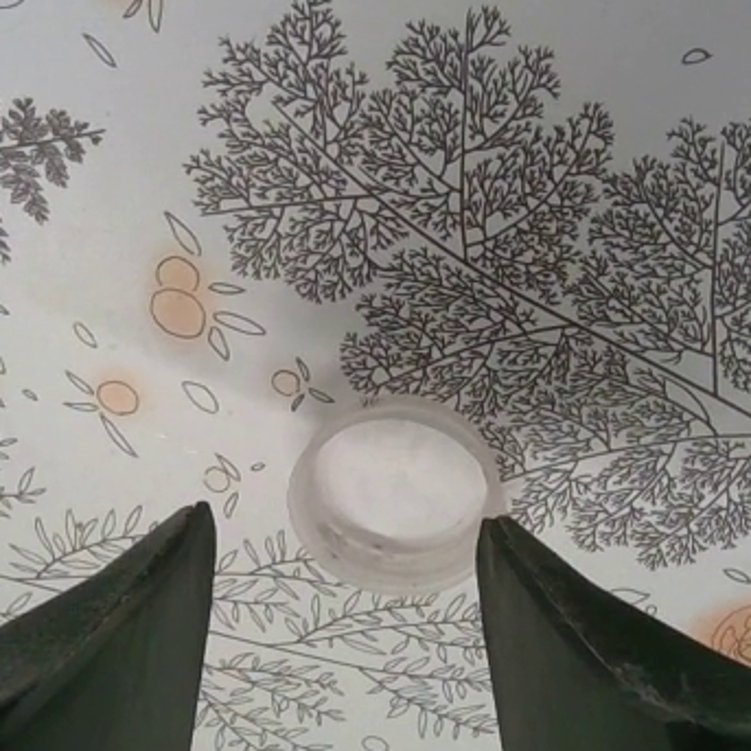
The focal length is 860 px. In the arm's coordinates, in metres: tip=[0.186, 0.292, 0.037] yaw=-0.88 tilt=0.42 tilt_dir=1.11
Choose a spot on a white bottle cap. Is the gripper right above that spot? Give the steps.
White bottle cap: pixel (397, 491)
Where the gripper would land: (370, 450)
Offset right in the picture ≈ 0.006 m
Offset up in the picture ≈ -0.009 m
Picture right, in the arm's axes = (cos(yaw), sin(yaw)) = (cos(-0.88), sin(-0.88)) = (0.637, -0.771)
Picture up, in the arm's axes = (-sin(yaw), cos(yaw)) = (0.771, 0.637)
Move = offset right × picture right + offset up × picture up = 0.006 × (0.637, -0.771) + (-0.009) × (0.771, 0.637) = (-0.003, -0.010) m
Goal = tip + move = (0.186, 0.292) + (-0.003, -0.010) = (0.183, 0.282) m
Distance to move = √((-0.003)² + (-0.010)²) = 0.010 m
Lined up (within 0.02 m)? 0.010 < 0.02, so yes
